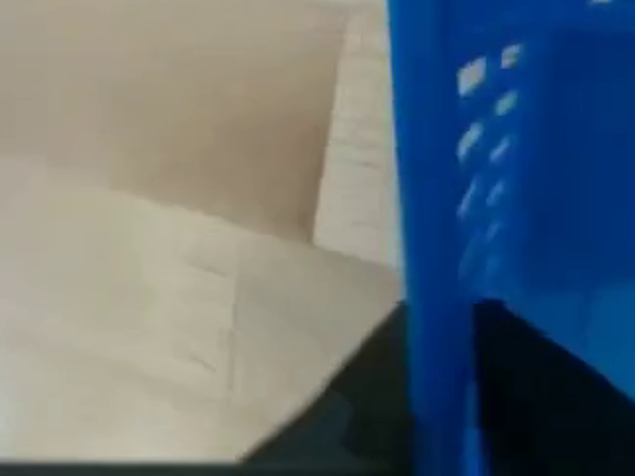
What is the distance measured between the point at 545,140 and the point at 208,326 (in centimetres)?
9.3

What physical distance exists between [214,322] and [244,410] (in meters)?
0.03

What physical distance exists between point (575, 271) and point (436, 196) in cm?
5.9

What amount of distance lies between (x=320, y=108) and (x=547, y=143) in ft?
0.15

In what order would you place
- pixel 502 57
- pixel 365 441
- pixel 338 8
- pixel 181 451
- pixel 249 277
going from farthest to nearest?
pixel 181 451, pixel 249 277, pixel 338 8, pixel 502 57, pixel 365 441

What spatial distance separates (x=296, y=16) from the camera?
4.82 inches

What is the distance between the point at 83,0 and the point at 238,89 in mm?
39

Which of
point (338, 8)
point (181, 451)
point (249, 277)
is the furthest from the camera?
point (181, 451)

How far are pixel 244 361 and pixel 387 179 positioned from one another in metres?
0.06

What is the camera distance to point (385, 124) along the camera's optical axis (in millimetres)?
124

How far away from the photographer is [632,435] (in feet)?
0.19

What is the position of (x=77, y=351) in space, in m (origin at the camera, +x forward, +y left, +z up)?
(0.181, 0.064, -0.031)

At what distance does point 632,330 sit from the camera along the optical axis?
0.383ft

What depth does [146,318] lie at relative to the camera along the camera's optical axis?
0.17m

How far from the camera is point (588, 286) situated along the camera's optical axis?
0.12 meters

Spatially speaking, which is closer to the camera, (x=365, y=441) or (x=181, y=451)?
(x=365, y=441)

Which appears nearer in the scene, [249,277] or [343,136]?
[343,136]

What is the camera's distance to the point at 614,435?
0.191ft

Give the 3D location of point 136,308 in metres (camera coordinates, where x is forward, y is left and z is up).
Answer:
(0.167, 0.045, -0.018)

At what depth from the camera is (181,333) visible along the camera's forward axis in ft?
0.54

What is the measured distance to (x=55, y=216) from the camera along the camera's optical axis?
6.49 inches

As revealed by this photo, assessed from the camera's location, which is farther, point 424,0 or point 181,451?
point 181,451

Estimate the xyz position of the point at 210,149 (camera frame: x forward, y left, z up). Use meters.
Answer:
(0.141, 0.023, 0.019)
